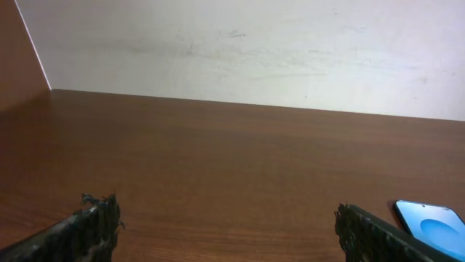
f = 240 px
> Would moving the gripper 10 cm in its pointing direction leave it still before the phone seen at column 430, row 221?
yep
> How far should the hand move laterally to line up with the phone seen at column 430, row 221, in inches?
10.3 in to the right
